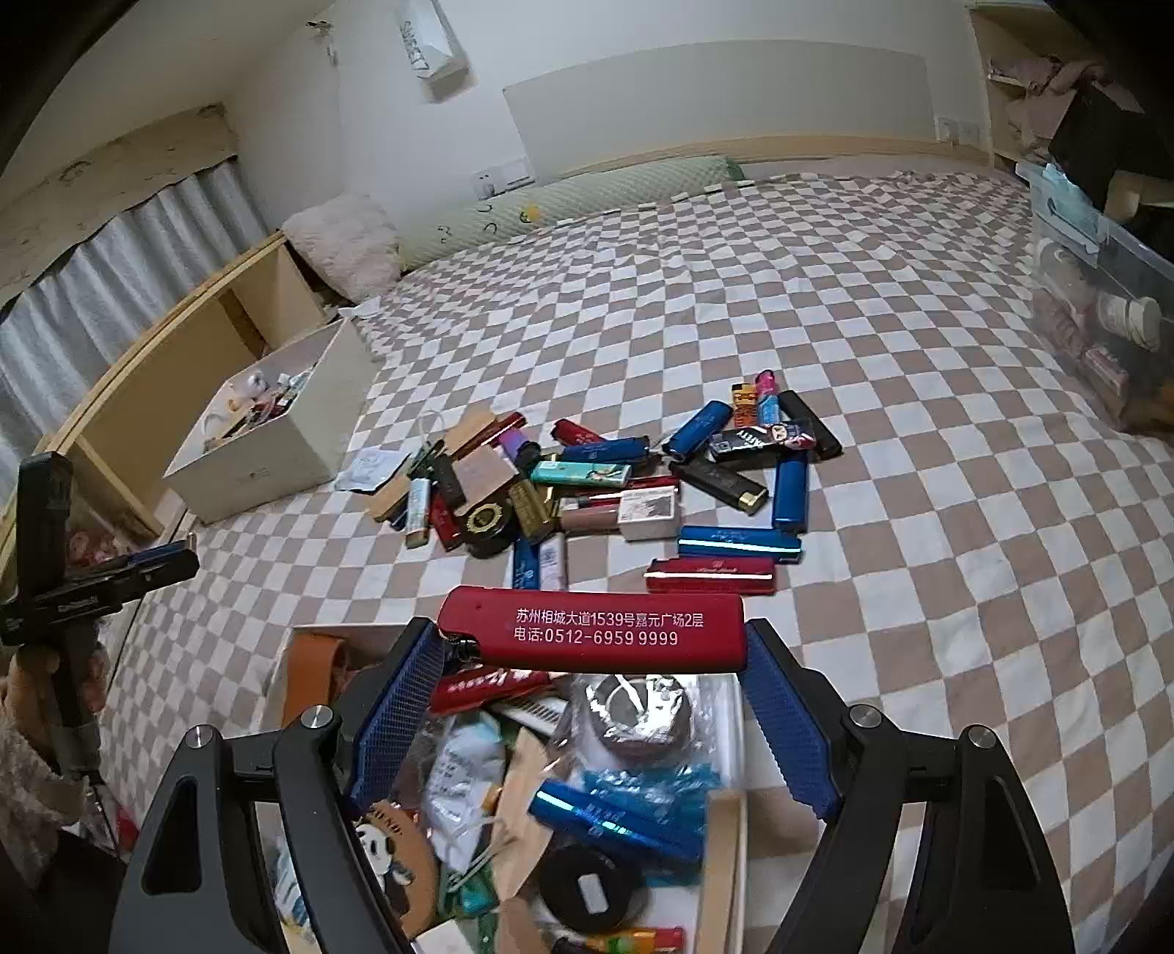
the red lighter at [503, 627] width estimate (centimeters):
2
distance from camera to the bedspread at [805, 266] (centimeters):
50
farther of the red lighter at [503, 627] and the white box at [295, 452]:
white box
